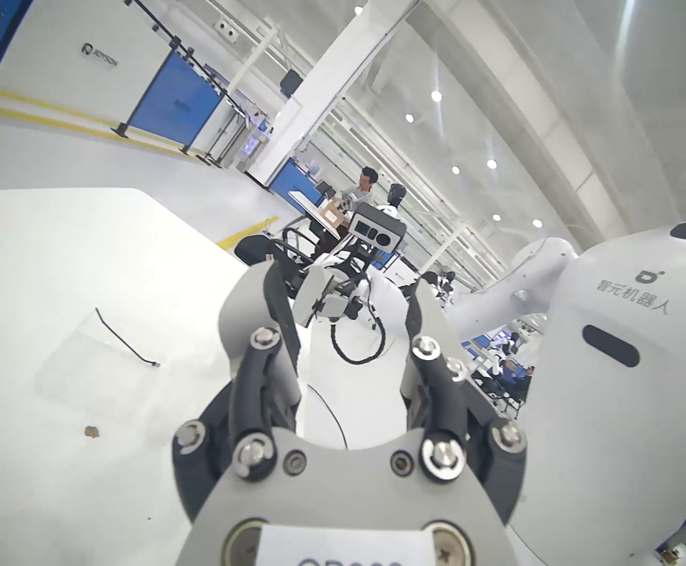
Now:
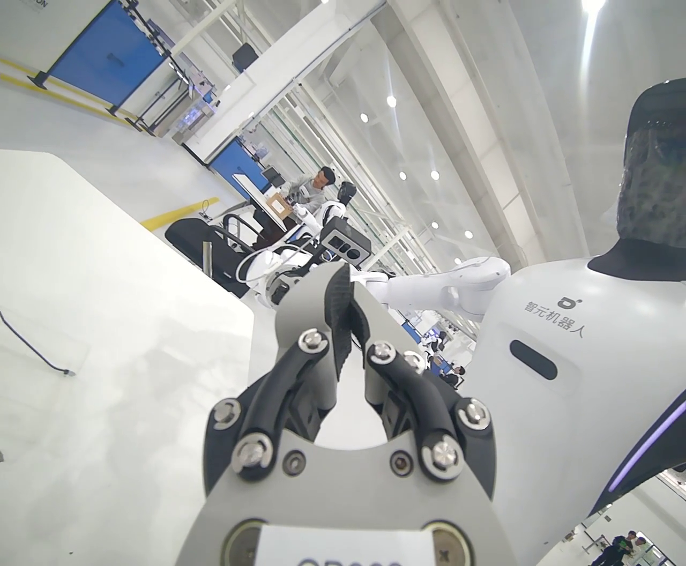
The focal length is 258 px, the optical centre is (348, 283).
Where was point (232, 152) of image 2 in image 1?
[288, 173]
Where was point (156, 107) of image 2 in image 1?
[220, 142]
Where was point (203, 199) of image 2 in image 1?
[265, 218]
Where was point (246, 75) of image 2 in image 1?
[294, 99]
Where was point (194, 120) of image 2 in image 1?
[253, 149]
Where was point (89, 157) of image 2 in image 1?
[170, 192]
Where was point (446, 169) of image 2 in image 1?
[504, 156]
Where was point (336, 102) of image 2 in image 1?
[380, 108]
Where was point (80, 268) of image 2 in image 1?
[164, 279]
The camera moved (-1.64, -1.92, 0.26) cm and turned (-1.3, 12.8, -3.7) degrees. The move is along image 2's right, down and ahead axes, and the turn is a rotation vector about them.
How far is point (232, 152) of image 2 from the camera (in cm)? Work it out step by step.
Same point in image 1: (288, 173)
Lens distortion: small
Corrected for the turn = (288, 173) rotated by (1.3, -12.8, 3.7) degrees = (230, 151)
Parallax in x = 230 - 232 = -2 px, too small to triangulate
Depth by eye ~ 506.1 cm
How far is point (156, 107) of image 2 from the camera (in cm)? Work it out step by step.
Same point in image 1: (220, 142)
Lens distortion: too large to triangulate
Depth by eye ~ 371.9 cm
